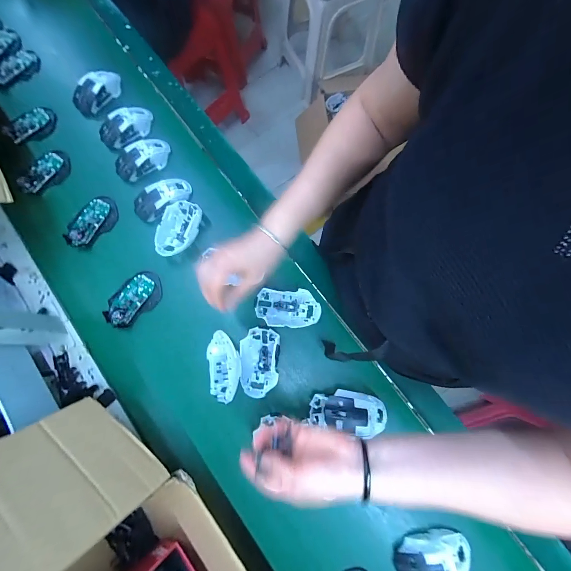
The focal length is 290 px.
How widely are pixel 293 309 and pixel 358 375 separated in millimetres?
168

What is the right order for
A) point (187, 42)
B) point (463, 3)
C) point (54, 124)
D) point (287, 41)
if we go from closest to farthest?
1. point (463, 3)
2. point (54, 124)
3. point (187, 42)
4. point (287, 41)

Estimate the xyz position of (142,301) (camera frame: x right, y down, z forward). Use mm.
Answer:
(-267, 30, 537)

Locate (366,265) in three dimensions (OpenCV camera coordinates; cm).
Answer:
(9.9, -2.4, 35.1)

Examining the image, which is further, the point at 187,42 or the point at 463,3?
the point at 187,42

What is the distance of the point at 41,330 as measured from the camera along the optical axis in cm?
47.2

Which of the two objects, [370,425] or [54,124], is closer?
[370,425]

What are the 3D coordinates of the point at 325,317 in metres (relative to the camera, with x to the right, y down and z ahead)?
(0.076, 0.060, 0.542)

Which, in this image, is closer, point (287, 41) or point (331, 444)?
point (331, 444)

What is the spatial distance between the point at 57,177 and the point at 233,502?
72.3 centimetres

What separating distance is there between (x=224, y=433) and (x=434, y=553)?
372 millimetres

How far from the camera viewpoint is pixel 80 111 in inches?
25.31

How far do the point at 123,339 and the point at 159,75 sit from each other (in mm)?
589

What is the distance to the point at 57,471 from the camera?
0.33 meters

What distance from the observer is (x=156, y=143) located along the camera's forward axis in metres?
0.60

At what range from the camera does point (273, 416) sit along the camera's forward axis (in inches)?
18.16

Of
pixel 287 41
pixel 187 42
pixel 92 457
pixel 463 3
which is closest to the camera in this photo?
pixel 463 3

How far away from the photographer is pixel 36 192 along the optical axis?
591 mm

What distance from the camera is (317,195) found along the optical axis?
0.36m

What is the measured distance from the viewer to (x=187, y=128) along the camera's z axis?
2.078ft

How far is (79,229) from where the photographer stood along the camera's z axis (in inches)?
22.16

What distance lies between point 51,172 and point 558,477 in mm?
899

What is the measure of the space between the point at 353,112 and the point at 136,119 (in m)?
0.49
